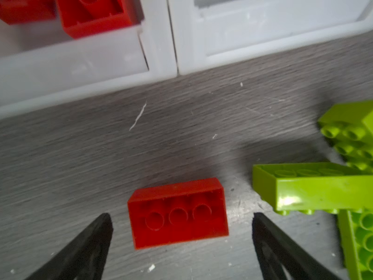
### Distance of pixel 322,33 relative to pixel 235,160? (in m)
0.089 m

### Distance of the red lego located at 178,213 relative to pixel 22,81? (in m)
0.114 m

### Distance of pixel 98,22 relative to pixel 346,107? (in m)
0.162 m

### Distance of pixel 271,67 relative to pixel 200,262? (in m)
0.157 m

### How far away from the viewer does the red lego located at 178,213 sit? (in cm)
10.9 cm

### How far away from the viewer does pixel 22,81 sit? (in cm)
7.7 cm

